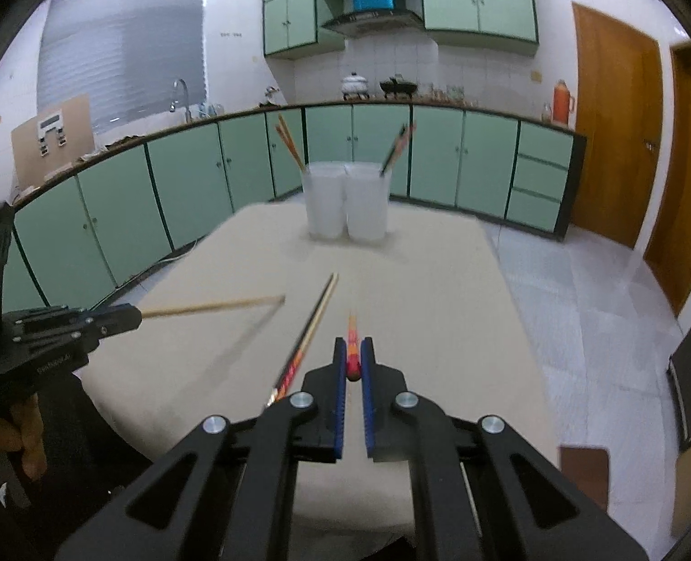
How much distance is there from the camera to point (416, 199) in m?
1.966

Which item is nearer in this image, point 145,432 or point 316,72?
point 145,432

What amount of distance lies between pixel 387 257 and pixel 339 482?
33.6cm

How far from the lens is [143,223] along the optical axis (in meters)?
1.240

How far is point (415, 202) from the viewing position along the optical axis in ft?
6.534

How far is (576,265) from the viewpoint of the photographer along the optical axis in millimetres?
1286

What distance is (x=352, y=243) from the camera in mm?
487

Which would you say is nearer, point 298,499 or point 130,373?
point 298,499

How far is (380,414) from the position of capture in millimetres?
75

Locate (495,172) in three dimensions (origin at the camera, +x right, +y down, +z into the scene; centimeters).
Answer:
(97.9, -70.9, 154.0)

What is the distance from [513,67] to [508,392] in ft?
7.857

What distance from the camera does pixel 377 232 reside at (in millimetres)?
481

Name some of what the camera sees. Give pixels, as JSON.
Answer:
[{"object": "red patterned handle", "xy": [352, 334]}]

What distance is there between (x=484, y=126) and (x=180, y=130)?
6.037 feet

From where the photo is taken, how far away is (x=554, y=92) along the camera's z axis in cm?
113.4

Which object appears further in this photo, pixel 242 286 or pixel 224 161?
pixel 224 161

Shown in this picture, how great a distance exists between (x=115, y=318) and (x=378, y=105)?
2045 millimetres

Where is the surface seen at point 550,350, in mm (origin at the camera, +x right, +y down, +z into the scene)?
(786, 273, 835)
